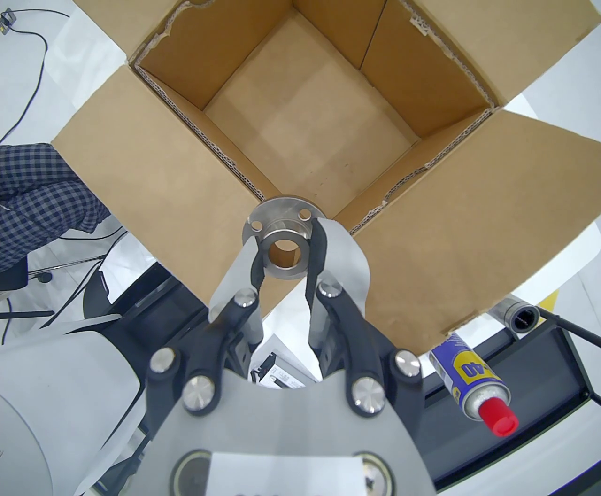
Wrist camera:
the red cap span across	4.5 cm
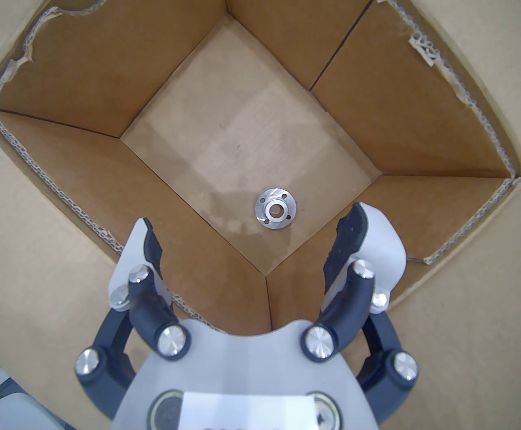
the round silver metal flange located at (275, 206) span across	5.7 cm
